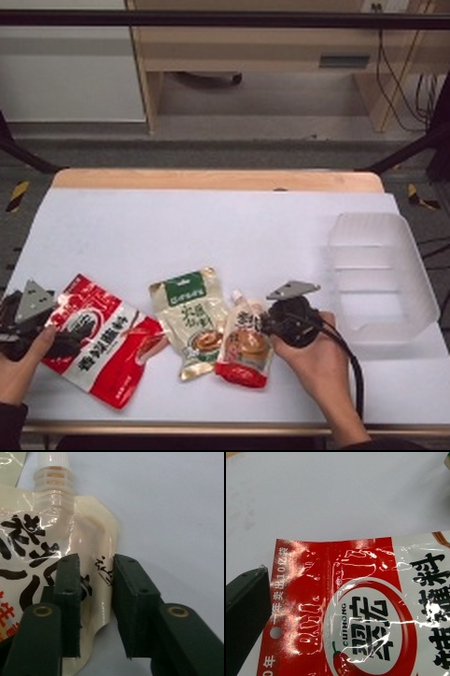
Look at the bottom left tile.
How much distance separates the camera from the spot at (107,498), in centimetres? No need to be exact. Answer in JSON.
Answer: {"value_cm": 13}
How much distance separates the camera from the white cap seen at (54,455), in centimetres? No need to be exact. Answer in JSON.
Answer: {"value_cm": 11}
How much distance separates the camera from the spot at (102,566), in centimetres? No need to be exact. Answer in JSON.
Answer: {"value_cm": 9}
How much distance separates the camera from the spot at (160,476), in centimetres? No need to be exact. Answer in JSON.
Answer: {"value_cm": 15}
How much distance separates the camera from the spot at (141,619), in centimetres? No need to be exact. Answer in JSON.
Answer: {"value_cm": 7}
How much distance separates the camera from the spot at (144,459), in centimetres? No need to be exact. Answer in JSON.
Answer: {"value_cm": 15}
